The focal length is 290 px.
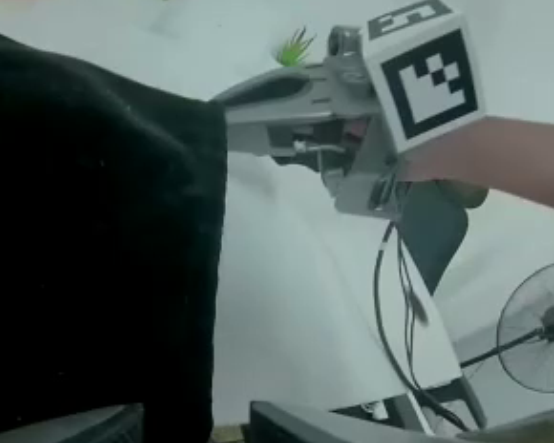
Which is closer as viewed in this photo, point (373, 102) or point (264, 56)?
point (373, 102)

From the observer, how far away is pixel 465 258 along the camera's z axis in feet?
5.454

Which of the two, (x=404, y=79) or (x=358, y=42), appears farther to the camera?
(x=358, y=42)

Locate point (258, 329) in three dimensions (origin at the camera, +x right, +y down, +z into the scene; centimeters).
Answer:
(-1.0, 7.0, 18.0)

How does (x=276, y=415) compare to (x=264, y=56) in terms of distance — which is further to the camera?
(x=264, y=56)

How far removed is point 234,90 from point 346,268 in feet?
0.705

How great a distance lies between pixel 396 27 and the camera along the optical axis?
0.536 ft

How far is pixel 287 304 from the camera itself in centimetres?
21.7

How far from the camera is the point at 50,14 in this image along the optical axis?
278 millimetres

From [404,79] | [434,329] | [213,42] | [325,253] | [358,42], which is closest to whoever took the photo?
[404,79]

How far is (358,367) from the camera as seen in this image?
231 mm

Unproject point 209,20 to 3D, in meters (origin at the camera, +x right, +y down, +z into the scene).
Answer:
(-0.105, -0.378, 0.483)

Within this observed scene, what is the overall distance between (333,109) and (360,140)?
0.028m

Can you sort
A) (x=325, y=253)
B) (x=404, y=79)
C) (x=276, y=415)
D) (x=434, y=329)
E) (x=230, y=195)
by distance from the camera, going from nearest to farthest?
(x=276, y=415) → (x=404, y=79) → (x=230, y=195) → (x=325, y=253) → (x=434, y=329)

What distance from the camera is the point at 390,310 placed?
0.346 metres

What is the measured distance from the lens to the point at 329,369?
204mm

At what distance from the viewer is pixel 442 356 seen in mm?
394

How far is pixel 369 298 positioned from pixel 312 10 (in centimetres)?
53.0

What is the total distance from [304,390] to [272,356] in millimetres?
33

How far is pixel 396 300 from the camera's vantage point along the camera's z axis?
14.88 inches

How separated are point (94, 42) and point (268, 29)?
0.346 metres

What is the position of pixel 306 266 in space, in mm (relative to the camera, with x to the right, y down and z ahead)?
(28, 41, 269)

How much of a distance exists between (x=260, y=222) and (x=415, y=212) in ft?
1.935
